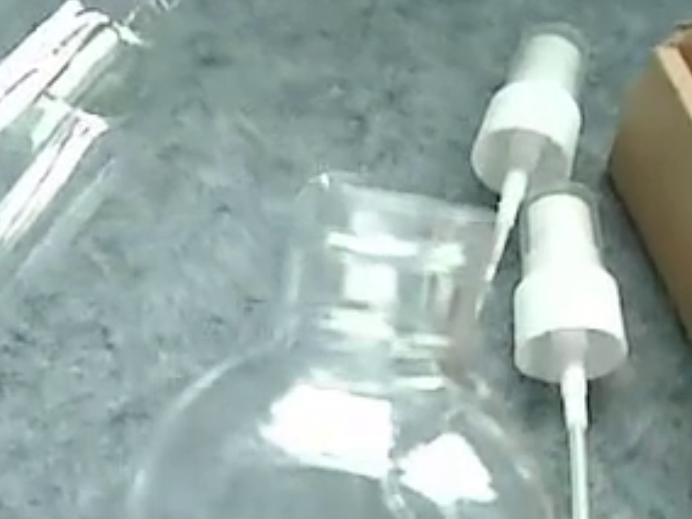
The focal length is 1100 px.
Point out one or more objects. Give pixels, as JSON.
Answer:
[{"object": "slick clear bottle", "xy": [332, 427]}]

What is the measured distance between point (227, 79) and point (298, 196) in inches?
1.60

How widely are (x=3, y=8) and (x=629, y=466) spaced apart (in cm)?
19.2

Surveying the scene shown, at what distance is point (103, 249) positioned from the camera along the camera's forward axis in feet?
0.82

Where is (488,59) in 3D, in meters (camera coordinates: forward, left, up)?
(0.295, -0.037, 0.051)

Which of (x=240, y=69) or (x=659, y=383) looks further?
(x=240, y=69)

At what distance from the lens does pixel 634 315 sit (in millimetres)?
255

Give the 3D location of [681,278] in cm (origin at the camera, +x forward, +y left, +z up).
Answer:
(24.8, -7.4, -0.5)

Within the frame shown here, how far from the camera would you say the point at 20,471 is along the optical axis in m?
0.22

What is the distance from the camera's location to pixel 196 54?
28.6 cm

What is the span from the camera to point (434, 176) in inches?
10.68

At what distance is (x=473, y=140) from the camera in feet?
0.92

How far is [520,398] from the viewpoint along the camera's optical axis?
0.24 m

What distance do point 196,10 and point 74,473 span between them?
5.23 inches

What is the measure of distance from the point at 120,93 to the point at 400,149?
71mm

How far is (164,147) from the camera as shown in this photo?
0.881 feet
